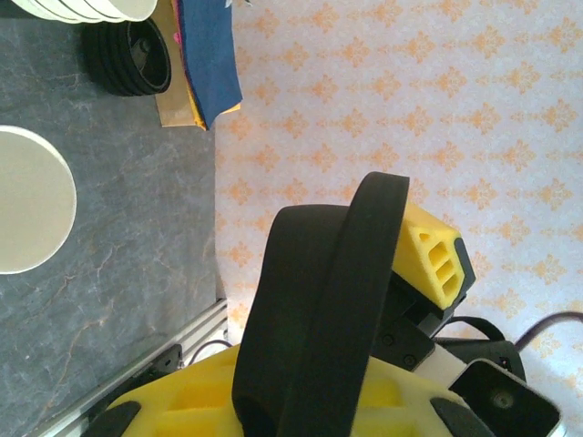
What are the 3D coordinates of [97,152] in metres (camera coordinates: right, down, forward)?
(-0.224, -0.079, 0.420)

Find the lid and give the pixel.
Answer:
(314, 310)

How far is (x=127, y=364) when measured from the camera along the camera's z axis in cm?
48.6

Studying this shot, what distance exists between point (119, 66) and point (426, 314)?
0.380m

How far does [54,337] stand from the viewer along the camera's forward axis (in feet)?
1.211

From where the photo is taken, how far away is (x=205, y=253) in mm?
712

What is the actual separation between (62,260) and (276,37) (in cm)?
61.0

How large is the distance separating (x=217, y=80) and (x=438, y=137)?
0.433 m

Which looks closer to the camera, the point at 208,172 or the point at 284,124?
the point at 208,172

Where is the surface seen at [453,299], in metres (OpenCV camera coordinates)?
(0.084, 0.040, 0.181)

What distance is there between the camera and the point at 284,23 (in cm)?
74.7

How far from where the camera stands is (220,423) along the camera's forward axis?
5.9 centimetres

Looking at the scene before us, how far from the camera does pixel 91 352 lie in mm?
420

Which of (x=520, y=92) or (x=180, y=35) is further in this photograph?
(x=520, y=92)

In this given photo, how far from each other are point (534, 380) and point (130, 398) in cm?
89.2

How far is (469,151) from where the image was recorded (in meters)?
0.689

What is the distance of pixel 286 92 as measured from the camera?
758 millimetres

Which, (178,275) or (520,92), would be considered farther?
(520,92)
